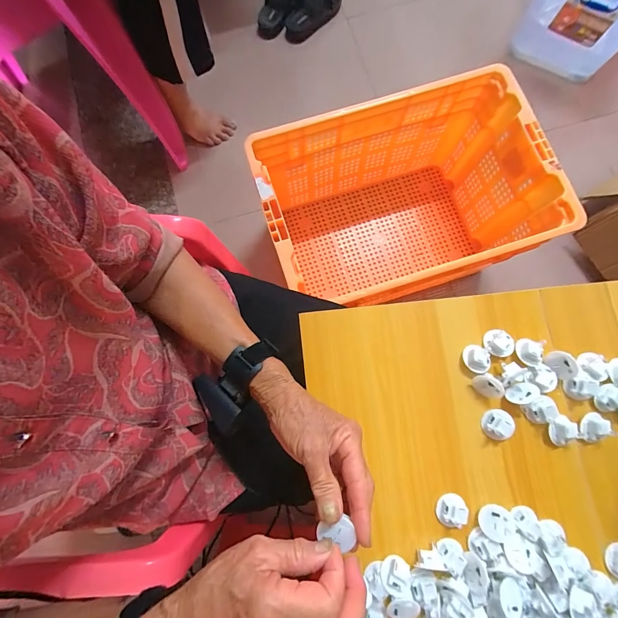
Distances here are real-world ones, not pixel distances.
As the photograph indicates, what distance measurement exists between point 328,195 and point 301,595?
92.3cm

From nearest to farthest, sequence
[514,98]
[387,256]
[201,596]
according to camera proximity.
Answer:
1. [201,596]
2. [514,98]
3. [387,256]

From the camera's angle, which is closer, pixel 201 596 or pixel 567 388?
pixel 201 596

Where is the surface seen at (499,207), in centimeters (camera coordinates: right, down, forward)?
(46.9, -25.1, 79.2)

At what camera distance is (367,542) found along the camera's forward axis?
10.41 inches

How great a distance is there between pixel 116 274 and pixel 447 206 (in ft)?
3.053

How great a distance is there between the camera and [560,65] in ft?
3.248

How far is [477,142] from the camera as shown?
0.796 meters

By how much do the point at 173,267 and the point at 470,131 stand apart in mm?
820

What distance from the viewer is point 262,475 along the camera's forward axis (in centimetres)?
50.8

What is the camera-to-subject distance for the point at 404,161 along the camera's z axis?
0.919m

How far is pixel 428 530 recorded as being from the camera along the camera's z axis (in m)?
0.353

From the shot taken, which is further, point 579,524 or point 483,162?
point 483,162

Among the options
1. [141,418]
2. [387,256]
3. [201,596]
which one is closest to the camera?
[201,596]

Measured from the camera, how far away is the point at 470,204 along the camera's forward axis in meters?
0.883

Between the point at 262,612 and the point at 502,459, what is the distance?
290 mm

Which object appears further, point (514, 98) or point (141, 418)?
point (514, 98)

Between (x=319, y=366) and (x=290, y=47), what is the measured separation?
133.1 cm

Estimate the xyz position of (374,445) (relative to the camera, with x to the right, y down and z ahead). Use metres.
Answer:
(0.080, 0.166, 0.390)

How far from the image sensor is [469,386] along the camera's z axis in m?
0.374

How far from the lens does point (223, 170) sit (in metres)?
1.114

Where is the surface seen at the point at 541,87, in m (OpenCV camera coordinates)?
(0.780, -0.742, 1.077)

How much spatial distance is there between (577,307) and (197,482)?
52.9 cm
